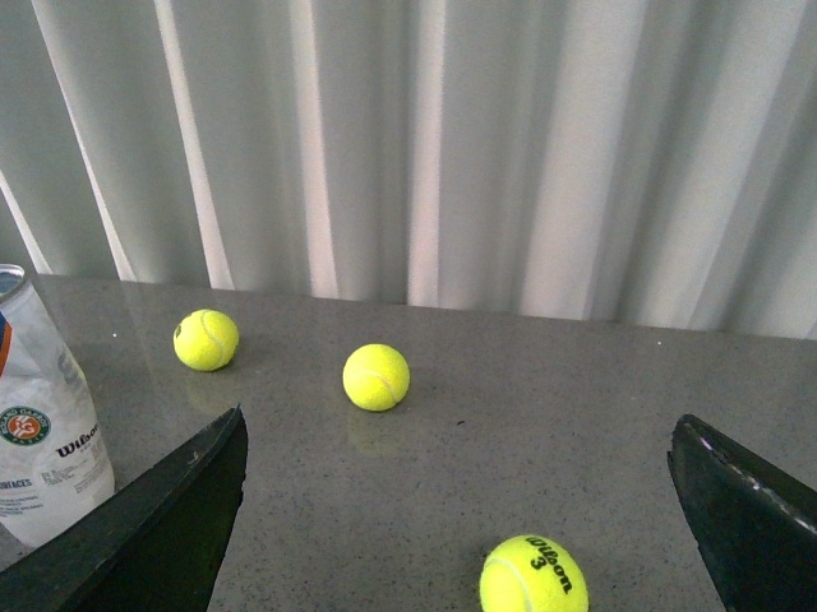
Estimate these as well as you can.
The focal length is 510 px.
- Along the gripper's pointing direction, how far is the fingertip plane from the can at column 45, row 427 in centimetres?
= 16.3
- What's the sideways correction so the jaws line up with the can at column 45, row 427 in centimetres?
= left: 23.9
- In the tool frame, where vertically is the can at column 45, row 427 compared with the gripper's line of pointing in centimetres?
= down: 15.4
